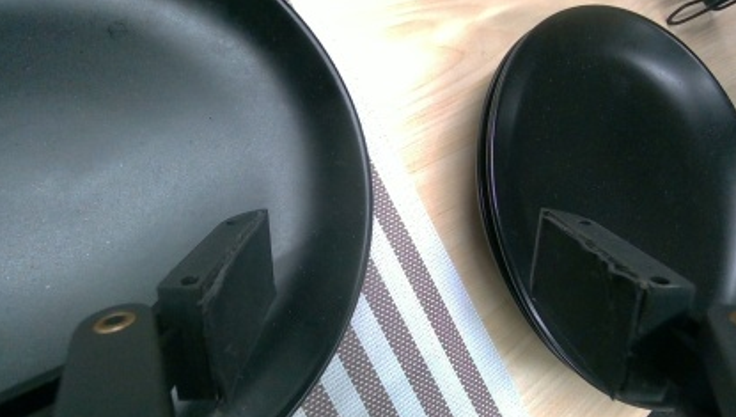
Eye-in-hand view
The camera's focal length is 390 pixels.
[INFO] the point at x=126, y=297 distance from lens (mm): 136
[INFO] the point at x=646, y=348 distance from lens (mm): 68
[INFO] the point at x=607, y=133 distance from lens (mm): 229
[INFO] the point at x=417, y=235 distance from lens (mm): 189
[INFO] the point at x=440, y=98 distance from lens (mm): 207
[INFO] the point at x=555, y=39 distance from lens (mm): 203
